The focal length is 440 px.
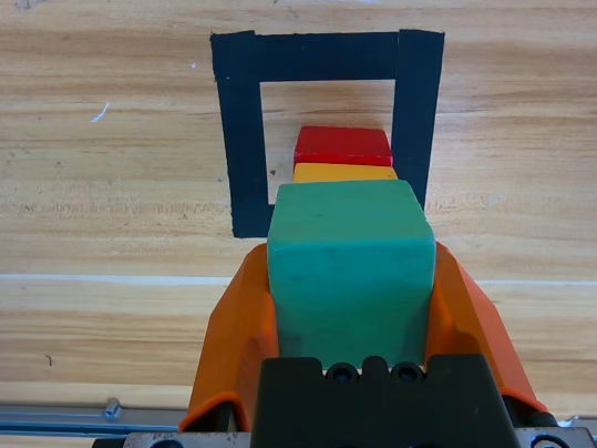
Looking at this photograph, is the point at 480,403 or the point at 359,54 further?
the point at 359,54

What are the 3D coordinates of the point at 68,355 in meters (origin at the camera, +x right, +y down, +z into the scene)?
(-0.155, 0.088, 0.296)

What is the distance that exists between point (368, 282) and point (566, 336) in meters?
0.22

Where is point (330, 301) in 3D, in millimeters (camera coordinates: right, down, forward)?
(8, 20, 111)

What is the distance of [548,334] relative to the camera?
0.846ft

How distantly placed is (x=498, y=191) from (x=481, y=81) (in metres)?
0.06

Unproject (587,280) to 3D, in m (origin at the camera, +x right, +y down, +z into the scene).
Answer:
(0.164, 0.032, 0.238)

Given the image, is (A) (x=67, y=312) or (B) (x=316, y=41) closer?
(B) (x=316, y=41)

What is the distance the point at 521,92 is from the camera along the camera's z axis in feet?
0.64

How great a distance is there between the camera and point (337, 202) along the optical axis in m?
0.12

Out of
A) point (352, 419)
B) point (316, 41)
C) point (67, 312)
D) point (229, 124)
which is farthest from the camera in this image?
point (67, 312)

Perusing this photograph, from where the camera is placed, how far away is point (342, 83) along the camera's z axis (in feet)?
0.66

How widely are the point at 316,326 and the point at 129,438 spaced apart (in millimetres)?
52

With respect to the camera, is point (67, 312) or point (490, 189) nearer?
point (490, 189)

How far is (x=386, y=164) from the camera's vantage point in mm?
172

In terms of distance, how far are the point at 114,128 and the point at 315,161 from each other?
0.11 m

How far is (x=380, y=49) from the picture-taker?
0.19m

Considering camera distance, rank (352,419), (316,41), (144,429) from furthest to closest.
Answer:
(144,429), (316,41), (352,419)

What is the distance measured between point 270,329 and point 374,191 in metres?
0.05

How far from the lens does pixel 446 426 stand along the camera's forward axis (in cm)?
6.6

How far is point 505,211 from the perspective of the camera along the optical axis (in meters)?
0.22

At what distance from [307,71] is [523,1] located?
0.10 meters

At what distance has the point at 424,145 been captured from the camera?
21.0cm
